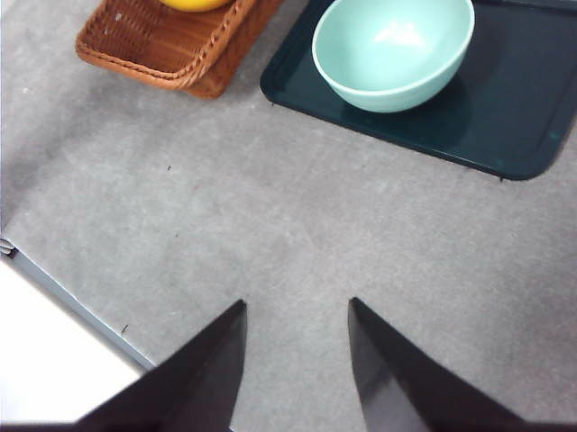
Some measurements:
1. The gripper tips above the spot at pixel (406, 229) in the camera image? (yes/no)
No.
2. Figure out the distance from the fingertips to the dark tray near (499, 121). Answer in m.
0.264
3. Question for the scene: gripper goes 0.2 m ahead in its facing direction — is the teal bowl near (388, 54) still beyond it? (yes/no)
Yes.
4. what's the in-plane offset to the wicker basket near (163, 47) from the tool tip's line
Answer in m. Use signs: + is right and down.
-0.152, -0.082
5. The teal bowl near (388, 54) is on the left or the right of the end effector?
right
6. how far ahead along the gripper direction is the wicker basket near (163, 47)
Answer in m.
0.405
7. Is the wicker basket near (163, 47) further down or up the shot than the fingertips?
Up.
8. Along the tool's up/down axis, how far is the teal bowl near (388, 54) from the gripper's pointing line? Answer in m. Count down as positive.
-0.074
